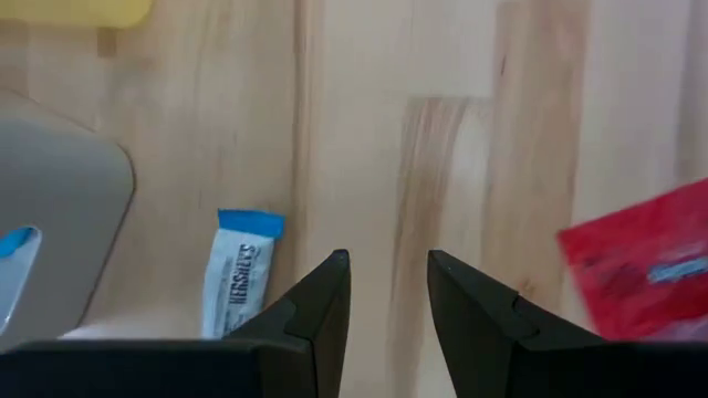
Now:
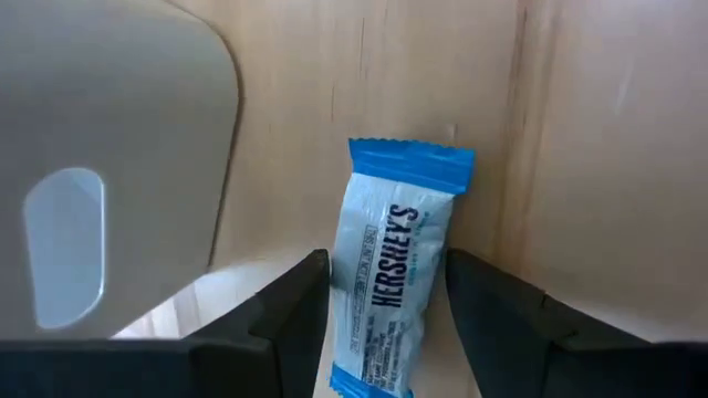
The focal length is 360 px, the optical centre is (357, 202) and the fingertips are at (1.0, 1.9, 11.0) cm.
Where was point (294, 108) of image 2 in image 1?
[174, 196]
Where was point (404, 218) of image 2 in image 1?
[248, 251]
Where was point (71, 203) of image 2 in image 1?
out of view
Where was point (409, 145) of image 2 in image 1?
[251, 212]
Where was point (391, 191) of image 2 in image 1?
[241, 237]
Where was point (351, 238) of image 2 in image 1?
[217, 264]
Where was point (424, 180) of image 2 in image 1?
[259, 230]
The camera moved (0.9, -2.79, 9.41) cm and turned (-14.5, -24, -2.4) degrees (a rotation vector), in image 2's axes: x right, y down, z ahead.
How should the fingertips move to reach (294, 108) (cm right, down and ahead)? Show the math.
Match in image 1: (174, 196)
Lens distortion: small
Corrected for the turn = (174, 196) rotated by (14.5, 24, 2.4) degrees = (338, 103)
Disparity in x = 338 - 294 = 44 px
Pixels from centre = 338 - 357 = -19 px
Depth = (focal length · move right - pixels from centre · move ahead) / disparity = (360 · 0.9 - (-19) · 9.41) / 44 = (324 - (-178.79)) / 44 = 502.79 / 44 = 11.4 cm
Right of the camera = (x - centre x) · depth / focal length = (294 - 357) · 11.4 / 360 = -2.0 cm
Down from the camera = (y - centre y) · depth / focal length = (108 - 202) · 11.4 / 360 = -3.0 cm
From the fingertips = (right, down, depth) - fingertips = (-2.0, -3.0, 11.4) - (1.0, 1.9, 11.0) = (-3.0, -4.9, 0.4) cm
Between the fingers? no
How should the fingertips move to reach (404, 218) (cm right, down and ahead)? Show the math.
Match in image 1: (248, 251)
Lens distortion: small
Corrected for the turn = (248, 251) rotated by (14.5, 24, 2.4) degrees = (403, 157)
Disparity in y = 157 - 218 = -61 px
Pixels from centre = 157 - 202 = -45 px
Depth = (focal length · move down - pixels from centre · move ahead) / disparity = (360 · (-2.79) - (-45) · 9.41) / (-61) = (-1004.4 - (-423.45)) / (-61) = -580.95 / (-61) = 9.5 cm
Right of the camera = (x - centre x) · depth / focal length = (404 - 357) · 9.5 / 360 = 1.2 cm
Down from the camera = (y - centre y) · depth / focal length = (218 - 202) · 9.5 / 360 = 0.4 cm
From the fingertips = (right, down, depth) - fingertips = (1.2, 0.4, 9.5) - (1.0, 1.9, 11.0) = (0.2, -1.5, -1.5) cm
Between the fingers? no
